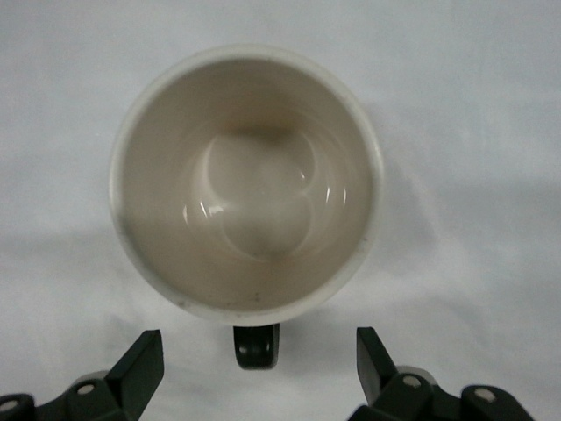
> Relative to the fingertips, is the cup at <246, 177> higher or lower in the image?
higher
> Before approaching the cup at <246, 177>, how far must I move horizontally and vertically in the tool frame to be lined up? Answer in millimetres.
left: 8 mm / up: 75 mm
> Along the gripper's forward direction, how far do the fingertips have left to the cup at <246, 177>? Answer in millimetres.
31 mm
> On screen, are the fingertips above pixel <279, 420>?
yes
